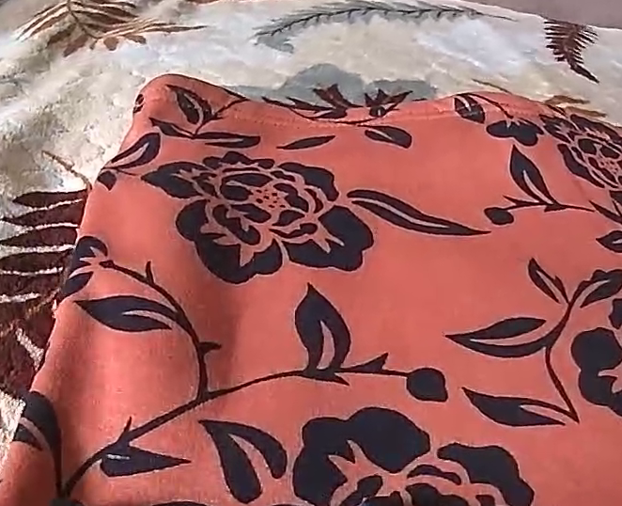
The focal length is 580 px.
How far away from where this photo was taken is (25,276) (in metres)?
0.193

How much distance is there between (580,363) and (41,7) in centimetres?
48.1

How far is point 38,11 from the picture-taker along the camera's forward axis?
426mm

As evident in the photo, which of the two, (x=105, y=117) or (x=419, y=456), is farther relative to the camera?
(x=105, y=117)

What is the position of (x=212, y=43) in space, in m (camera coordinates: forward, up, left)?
(0.384, 0.149, 0.063)

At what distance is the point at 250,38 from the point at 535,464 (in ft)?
1.132

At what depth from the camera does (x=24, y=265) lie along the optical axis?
0.197 metres

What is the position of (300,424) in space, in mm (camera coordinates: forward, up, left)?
(137, -42, 2)

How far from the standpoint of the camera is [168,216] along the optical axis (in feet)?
0.611

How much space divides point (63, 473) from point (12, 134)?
0.653 ft

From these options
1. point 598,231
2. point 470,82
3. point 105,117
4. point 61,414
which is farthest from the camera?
point 470,82

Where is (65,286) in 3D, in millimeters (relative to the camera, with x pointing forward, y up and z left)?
(162, -8, 73)

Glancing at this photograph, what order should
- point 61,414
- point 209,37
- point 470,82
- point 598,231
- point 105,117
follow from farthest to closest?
point 209,37 → point 470,82 → point 105,117 → point 598,231 → point 61,414

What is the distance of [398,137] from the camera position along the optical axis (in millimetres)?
250

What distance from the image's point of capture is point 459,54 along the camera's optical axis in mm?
392

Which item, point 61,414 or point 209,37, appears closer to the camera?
point 61,414

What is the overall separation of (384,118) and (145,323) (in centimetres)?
16.3

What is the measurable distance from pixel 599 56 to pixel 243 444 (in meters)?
0.466

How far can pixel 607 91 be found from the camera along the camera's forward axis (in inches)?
14.98

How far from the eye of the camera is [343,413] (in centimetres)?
14.1

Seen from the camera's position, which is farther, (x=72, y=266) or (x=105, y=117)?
(x=105, y=117)

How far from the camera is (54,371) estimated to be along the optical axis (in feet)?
0.448
